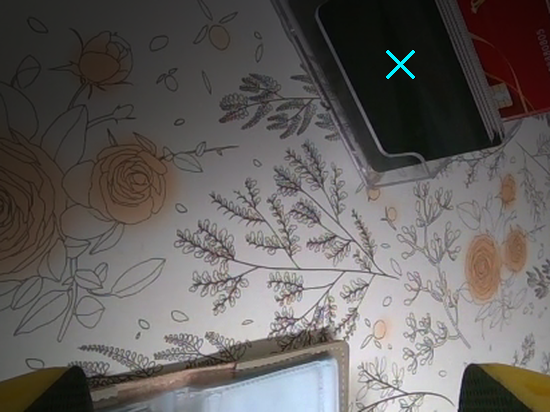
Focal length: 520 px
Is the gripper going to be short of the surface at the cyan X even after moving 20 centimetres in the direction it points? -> no
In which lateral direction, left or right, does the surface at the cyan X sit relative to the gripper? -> right
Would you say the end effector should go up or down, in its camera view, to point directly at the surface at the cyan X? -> up
